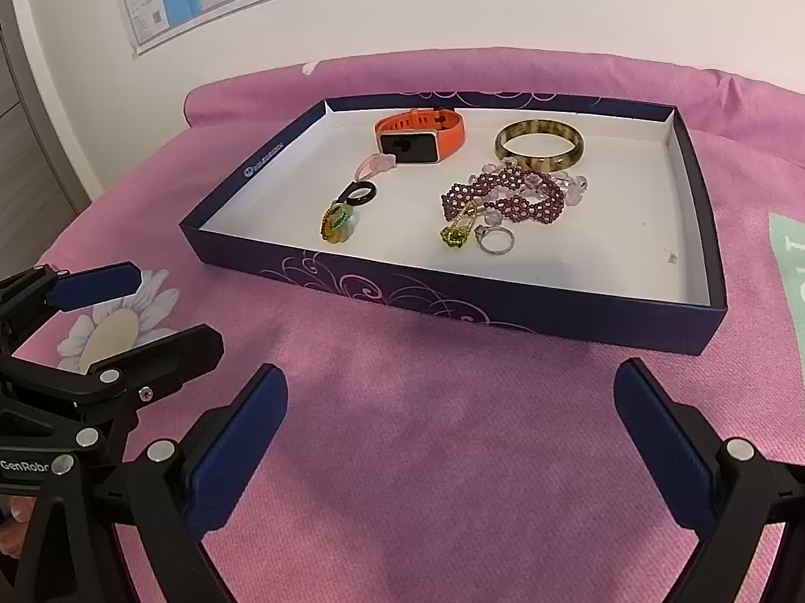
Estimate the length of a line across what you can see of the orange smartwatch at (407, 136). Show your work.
Real size ≈ 6.2 cm
Endpoints: (376, 136), (464, 136)
Size in pixels = 464 − 376 = 88 px
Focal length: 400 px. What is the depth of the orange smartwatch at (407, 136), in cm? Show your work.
Distance from the camera = focal length × real size / size in pixels = 400 × 6.2 / 88 = 28.2 cm
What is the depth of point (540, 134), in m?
0.29
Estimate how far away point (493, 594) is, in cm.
9.3
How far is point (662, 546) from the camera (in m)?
0.09
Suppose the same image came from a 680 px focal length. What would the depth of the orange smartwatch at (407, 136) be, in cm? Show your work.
Distance from the camera = focal length × real size / size in pixels = 680 × 6.2 / 88 = 47.9 cm
